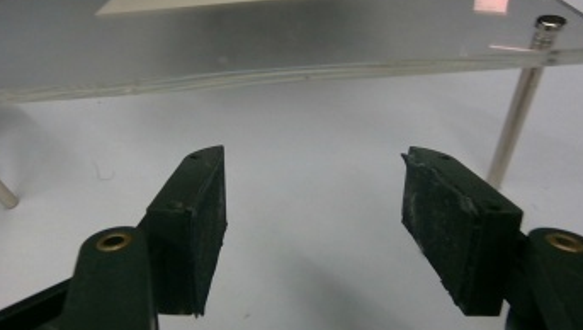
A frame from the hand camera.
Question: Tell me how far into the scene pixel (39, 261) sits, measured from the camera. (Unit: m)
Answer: 0.152 meters

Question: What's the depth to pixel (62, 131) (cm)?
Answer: 19.6 centimeters

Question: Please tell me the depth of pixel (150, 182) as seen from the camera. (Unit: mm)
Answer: 171 millimeters

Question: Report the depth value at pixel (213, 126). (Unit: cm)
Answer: 18.9 centimeters

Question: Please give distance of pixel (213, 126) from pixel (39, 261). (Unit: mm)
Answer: 95 millimeters

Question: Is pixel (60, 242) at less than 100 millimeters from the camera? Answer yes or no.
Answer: no

